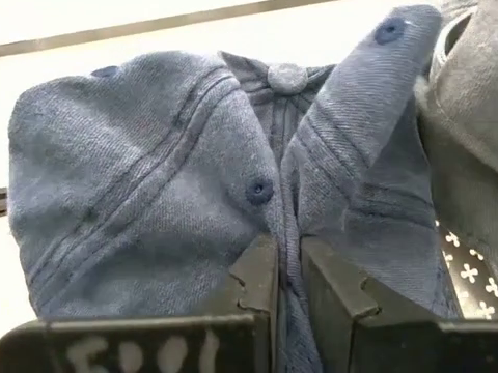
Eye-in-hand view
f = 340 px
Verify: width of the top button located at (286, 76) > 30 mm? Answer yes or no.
no
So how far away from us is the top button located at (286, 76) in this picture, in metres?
0.128 m
